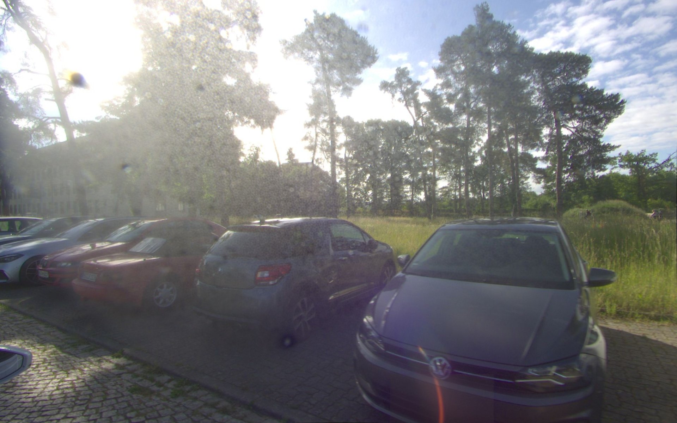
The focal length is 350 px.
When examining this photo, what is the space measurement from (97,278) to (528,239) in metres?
5.83

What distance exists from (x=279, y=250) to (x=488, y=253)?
113 inches

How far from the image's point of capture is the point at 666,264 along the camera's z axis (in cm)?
624

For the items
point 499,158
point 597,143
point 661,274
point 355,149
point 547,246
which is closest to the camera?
point 547,246

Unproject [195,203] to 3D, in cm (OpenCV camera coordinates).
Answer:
(-1252, -123, 3024)

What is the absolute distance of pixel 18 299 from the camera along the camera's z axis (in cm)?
647

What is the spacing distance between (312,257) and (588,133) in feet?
153

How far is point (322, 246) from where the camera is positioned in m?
4.60

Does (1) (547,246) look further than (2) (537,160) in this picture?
No

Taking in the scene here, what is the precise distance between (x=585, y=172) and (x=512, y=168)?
846cm

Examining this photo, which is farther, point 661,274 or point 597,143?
point 597,143

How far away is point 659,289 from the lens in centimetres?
521

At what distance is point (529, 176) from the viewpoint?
1965 inches

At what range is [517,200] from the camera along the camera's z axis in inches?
1583

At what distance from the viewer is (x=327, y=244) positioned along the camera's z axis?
4.79 m

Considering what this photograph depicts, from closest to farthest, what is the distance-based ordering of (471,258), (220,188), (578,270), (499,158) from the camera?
(578,270) < (471,258) < (220,188) < (499,158)

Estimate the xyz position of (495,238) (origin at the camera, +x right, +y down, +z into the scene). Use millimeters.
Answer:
(1512, 189, 3351)

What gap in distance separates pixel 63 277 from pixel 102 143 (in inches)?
469

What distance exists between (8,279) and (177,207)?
65.8 metres

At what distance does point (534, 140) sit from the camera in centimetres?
4572

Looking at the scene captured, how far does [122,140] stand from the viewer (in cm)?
1434

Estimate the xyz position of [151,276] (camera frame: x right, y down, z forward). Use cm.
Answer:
(-289, 87, 534)

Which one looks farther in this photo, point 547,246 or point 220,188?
point 220,188
